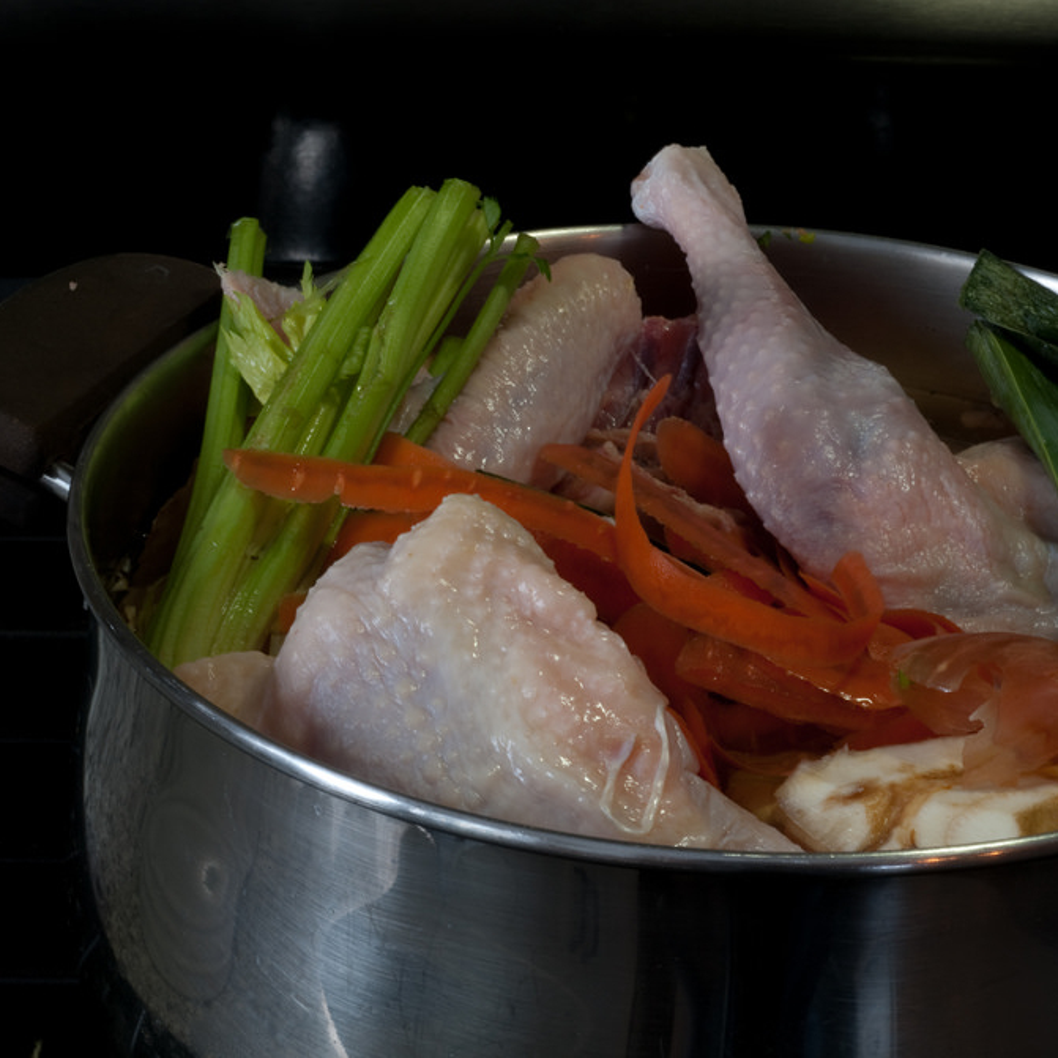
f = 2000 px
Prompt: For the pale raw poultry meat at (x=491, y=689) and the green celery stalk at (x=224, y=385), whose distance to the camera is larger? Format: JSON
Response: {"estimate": "green celery stalk"}

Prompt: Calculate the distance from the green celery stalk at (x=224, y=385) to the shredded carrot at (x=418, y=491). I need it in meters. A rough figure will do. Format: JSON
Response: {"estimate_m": 0.08}

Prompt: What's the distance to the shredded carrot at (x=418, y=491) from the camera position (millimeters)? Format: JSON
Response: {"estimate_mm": 479}

